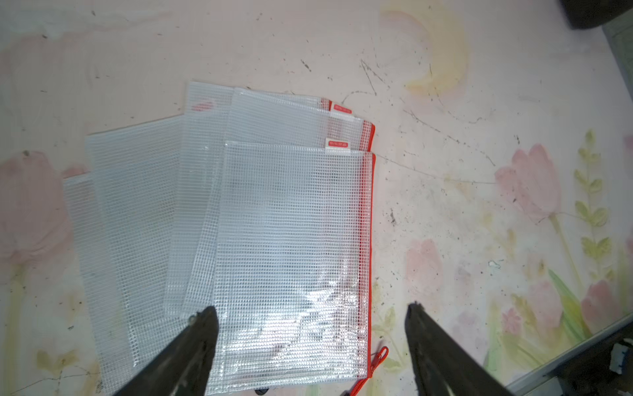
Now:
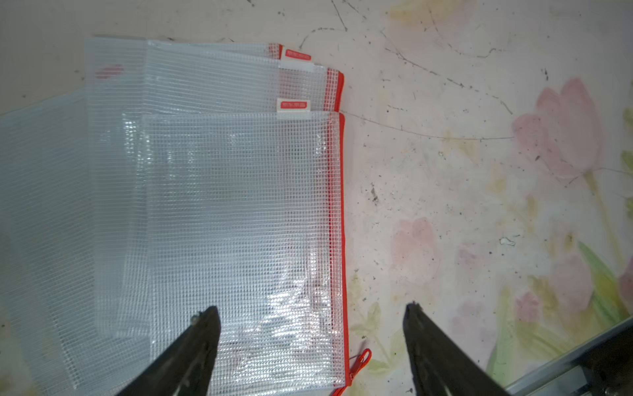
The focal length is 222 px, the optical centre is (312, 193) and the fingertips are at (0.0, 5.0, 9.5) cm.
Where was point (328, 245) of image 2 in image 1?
[358, 254]
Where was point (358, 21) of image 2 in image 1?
[384, 89]
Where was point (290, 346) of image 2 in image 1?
[323, 338]
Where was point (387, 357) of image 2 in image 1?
[400, 357]
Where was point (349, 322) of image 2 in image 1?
[372, 321]
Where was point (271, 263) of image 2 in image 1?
[312, 265]
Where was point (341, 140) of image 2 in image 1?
[372, 173]
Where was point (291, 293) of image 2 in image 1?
[326, 291]
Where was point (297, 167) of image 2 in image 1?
[337, 190]
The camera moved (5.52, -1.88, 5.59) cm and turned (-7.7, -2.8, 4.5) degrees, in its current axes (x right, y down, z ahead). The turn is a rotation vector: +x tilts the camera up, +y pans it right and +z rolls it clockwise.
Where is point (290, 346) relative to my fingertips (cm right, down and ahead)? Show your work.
In image 1: (323, 338)
Lens distortion: small
With the camera's turn undone = (323, 338) rotated by (7.7, 2.8, -4.5) degrees = (342, 298)
Disparity in x = 342 - 290 = 52 px
Pixels from centre = 342 - 312 = 30 px
Depth = (focal length * move right - pixels from centre * move ahead) / disparity = (222 * 5.52 - 30 * 5.59) / 52 = (1225.44 - 167.7) / 52 = 1057.74 / 52 = 20.3 cm
Right of the camera ~ -1.9 cm
Down from the camera ~ 13.2 cm
From the fingertips = (right, down, depth) - fingertips = (-1.9, 13.2, 20.3) - (0.0, 5.0, 9.5) = (-1.9, 8.2, 10.8) cm
Between the fingers? no
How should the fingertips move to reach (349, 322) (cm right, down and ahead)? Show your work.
In image 1: (372, 321)
Lens distortion: small
With the camera's turn undone = (372, 321) rotated by (7.7, 2.8, -4.5) degrees = (388, 280)
Disparity in y = 280 - 322 = -42 px
Pixels from centre = 280 - 193 = 87 px
Depth = (focal length * move down - pixels from centre * move ahead) / disparity = (222 * (-1.88) - 87 * 5.59) / (-42) = (-417.36 - 486.33) / (-42) = -903.69 / (-42) = 21.5 cm
Right of the camera ~ 3.7 cm
Down from the camera ~ 11.8 cm
From the fingertips = (right, down, depth) - fingertips = (3.7, 11.8, 21.5) - (0.0, 5.0, 9.5) = (3.7, 6.8, 12.0) cm
Between the fingers? no
